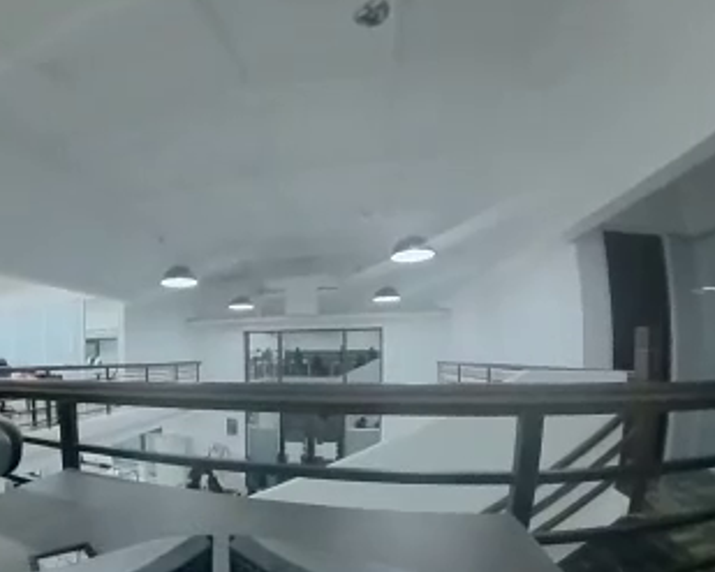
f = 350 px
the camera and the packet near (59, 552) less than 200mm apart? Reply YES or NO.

NO

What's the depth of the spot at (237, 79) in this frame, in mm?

Around 3062mm

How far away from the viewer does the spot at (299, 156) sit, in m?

Around 4.369m

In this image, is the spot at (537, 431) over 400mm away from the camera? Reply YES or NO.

YES

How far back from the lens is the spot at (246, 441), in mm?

Around 7378mm

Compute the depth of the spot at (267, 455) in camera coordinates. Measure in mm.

Around 7439mm

